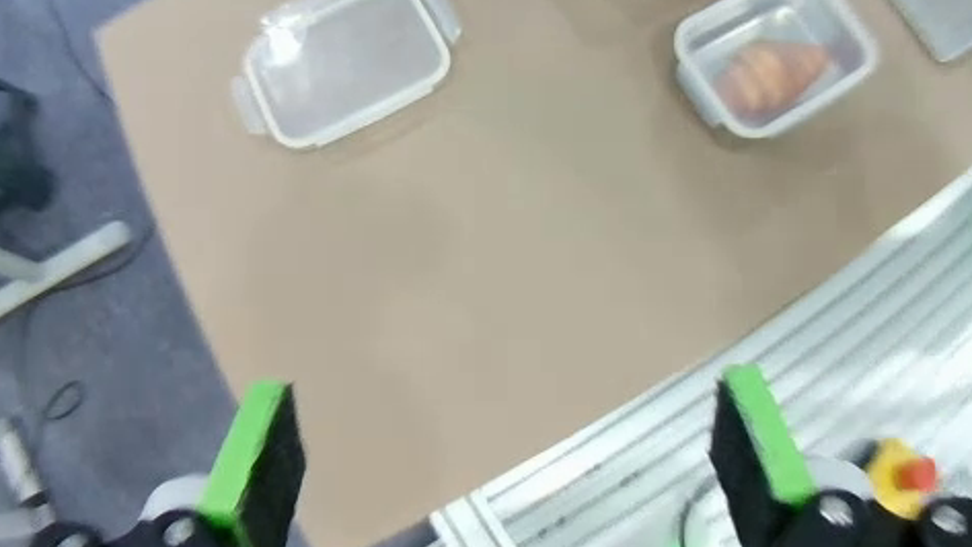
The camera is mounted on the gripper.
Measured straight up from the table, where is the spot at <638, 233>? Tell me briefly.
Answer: It's 0.000 m up.
